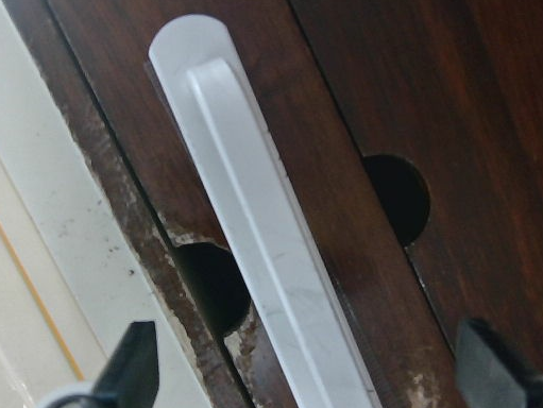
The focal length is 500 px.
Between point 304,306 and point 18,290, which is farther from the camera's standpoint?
point 18,290

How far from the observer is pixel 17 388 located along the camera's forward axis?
0.622 ft

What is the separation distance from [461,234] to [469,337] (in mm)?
72

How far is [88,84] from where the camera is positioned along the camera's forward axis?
0.18 meters

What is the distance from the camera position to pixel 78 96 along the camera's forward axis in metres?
0.18

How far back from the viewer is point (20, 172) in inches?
7.17

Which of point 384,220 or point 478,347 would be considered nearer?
point 478,347

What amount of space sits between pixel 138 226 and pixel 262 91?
6.8 centimetres

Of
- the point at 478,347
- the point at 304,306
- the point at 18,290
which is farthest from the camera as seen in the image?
the point at 18,290

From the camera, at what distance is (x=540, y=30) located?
0.20m

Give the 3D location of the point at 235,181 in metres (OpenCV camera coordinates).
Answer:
(-0.012, -0.007, 0.161)

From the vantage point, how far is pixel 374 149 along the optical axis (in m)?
0.19

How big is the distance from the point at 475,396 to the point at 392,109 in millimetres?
106

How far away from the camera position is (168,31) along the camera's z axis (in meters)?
0.17

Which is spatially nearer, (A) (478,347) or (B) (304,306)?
(A) (478,347)

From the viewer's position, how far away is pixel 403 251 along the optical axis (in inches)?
7.73

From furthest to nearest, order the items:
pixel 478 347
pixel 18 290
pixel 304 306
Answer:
pixel 18 290 > pixel 304 306 > pixel 478 347

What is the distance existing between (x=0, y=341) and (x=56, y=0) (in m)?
0.13

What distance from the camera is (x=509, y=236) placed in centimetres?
20.0

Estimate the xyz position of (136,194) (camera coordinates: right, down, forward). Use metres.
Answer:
(-0.049, -0.003, 0.182)

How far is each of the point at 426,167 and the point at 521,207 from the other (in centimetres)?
4.3

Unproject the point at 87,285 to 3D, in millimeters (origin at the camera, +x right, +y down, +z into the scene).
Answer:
(-69, 31, 188)
